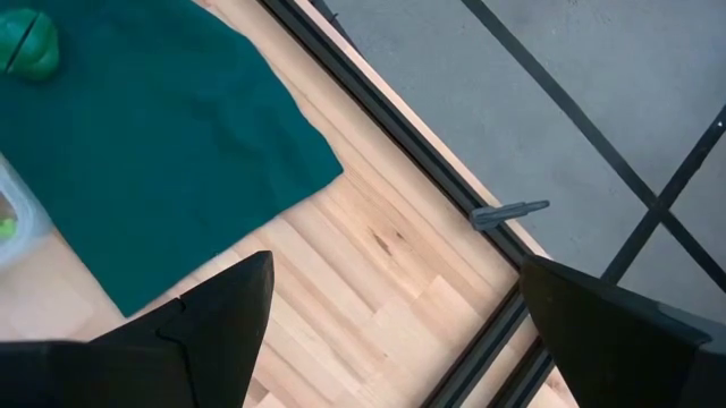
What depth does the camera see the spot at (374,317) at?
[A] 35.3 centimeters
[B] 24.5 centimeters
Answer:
A
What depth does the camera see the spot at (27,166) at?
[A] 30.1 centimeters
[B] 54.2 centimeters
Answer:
A
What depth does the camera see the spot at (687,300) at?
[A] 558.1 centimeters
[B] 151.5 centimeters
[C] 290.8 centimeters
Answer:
B
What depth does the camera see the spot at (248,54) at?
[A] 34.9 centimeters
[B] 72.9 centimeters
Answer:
A
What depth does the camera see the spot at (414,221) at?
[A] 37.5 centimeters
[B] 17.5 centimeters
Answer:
A
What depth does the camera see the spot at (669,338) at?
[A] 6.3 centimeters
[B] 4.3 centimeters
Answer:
A
